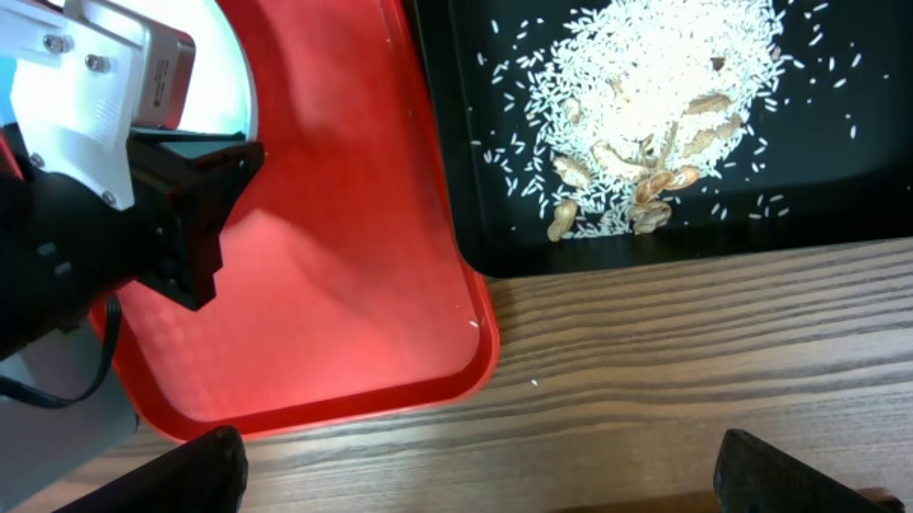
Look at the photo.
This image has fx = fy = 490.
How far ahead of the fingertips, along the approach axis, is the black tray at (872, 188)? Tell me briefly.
18.9 centimeters.
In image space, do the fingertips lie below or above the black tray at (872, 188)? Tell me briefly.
In the picture, the fingertips are below the black tray at (872, 188).
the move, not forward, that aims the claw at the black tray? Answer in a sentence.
Adjust 21.2 centimeters to the right and 0.2 centimeters up.
